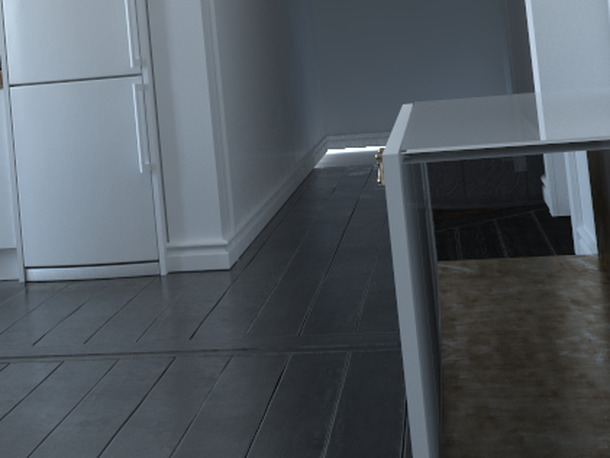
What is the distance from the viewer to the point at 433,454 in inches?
320

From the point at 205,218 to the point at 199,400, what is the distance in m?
1.90

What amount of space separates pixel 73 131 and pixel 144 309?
95 cm

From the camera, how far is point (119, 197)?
5.25 metres

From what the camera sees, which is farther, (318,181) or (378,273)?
(318,181)

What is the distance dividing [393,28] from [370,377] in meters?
6.56

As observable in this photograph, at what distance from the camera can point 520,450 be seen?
8034 mm

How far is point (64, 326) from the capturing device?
4.46 metres

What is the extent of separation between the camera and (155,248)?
208 inches

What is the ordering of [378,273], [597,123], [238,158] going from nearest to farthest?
1. [597,123]
2. [378,273]
3. [238,158]

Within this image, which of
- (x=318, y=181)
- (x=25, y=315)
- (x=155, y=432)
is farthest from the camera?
(x=318, y=181)

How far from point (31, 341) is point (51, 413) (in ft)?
2.88

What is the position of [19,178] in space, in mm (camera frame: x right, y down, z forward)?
(-1182, -192, 5292)

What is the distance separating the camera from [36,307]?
480 cm

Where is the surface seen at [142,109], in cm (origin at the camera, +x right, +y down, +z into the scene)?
(-66, -47, 520)

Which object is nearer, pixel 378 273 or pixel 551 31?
pixel 551 31

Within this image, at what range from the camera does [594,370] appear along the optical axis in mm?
7784

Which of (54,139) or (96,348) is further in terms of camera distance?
(54,139)

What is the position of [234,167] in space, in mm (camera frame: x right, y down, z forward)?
(-311, -266, 5719)

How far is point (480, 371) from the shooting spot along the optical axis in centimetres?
759

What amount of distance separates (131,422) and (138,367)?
540mm

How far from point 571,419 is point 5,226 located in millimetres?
3957

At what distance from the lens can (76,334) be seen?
4.34 meters
